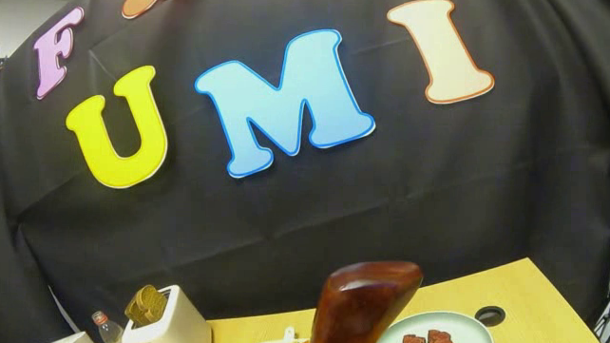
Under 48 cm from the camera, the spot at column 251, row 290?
No
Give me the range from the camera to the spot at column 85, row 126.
69.3 cm
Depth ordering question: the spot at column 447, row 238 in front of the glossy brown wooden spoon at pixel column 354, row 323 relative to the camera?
No
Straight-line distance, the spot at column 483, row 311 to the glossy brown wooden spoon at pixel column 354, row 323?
49.3 cm
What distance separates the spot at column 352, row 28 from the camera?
63.9 cm
